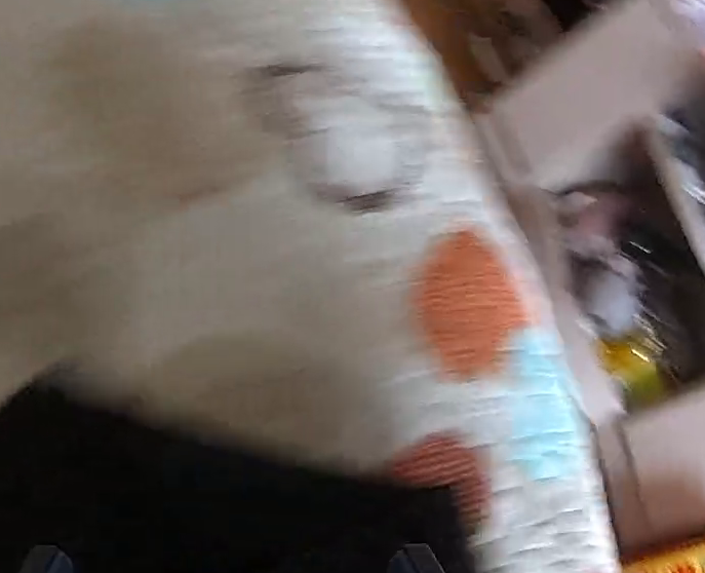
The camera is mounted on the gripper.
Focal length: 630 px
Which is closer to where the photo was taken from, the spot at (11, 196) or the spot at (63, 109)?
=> The spot at (11, 196).
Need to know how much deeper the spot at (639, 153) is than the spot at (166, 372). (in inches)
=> 48.7 in.
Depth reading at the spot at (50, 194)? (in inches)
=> 8.6 in.
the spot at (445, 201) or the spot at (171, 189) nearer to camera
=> The spot at (171, 189).
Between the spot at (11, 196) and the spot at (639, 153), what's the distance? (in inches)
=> 60.5 in.
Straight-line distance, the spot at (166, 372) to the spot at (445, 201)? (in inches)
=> 8.5 in.
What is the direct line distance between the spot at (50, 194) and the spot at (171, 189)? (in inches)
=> 2.1 in.
